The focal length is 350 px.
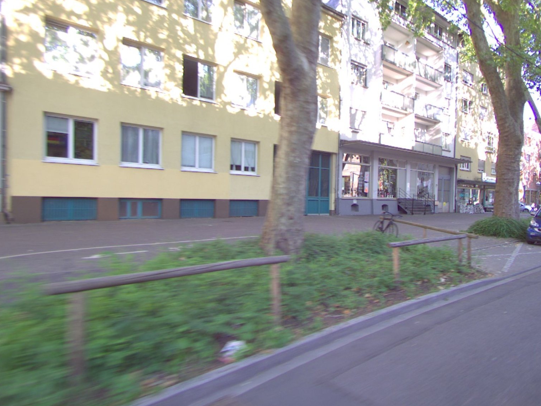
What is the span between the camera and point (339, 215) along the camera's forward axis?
72.4ft

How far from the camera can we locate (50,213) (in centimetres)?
1400

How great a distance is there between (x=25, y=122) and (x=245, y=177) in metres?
9.28

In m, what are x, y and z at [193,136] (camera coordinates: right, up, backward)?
(-3.70, 3.06, -17.27)

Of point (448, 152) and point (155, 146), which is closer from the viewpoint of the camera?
point (155, 146)

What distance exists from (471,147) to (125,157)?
32017mm

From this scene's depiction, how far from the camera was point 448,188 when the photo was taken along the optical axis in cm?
3149

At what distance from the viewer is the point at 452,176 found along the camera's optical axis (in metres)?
31.8

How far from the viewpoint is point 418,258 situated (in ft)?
24.9

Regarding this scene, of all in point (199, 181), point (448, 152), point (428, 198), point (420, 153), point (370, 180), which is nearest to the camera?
point (199, 181)

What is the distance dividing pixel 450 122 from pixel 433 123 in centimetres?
194

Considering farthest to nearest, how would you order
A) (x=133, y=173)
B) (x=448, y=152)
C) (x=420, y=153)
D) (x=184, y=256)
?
(x=448, y=152)
(x=420, y=153)
(x=133, y=173)
(x=184, y=256)

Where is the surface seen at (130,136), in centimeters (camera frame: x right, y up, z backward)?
(-599, 276, -1566)

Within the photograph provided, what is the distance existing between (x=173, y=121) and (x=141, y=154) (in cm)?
202

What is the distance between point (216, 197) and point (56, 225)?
6.91 metres

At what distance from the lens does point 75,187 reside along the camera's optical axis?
14242mm

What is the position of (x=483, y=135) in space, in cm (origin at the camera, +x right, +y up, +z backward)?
(2237, 679, -3555)

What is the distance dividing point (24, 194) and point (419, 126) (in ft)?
92.1

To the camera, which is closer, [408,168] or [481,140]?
[408,168]

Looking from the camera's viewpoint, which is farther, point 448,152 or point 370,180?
point 448,152

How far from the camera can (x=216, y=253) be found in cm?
637

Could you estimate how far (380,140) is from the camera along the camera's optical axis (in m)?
24.6

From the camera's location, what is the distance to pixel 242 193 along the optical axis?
1855cm
